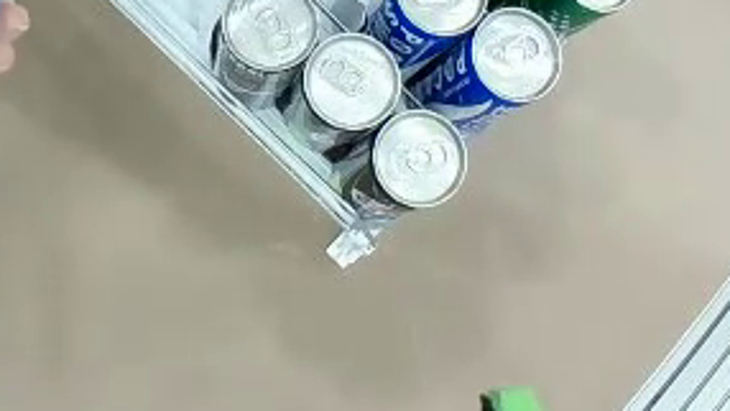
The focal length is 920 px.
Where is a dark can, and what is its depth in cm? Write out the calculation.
Pixel: (264, 37)
Edges: (222, 17), (302, 62)
Span in the image = √((302 - 222)² + (62 - 17)²) = 92 px
True span ≈ 4.8 cm
Depth = focal length × true span / span in the image = 920 × 4.8 / 92 = 48.0 cm
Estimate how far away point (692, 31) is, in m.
0.638
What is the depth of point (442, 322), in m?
0.589
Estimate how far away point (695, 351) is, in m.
0.738
